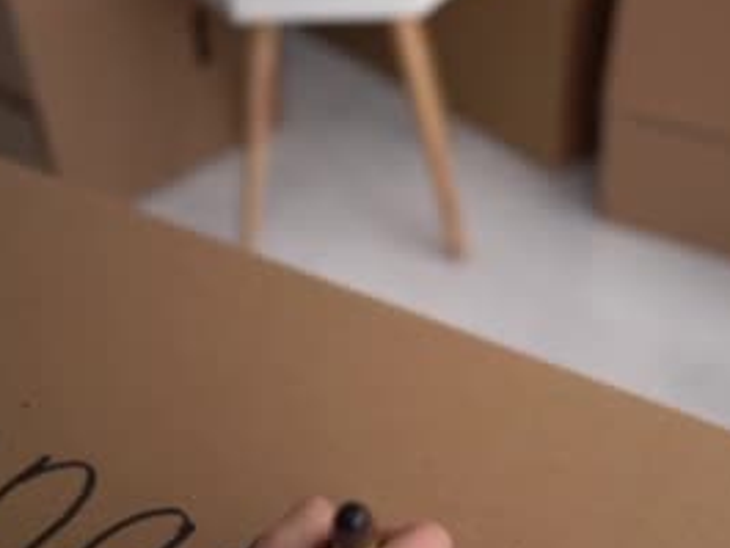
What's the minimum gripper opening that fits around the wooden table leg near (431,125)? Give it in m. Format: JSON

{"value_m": 0.03}

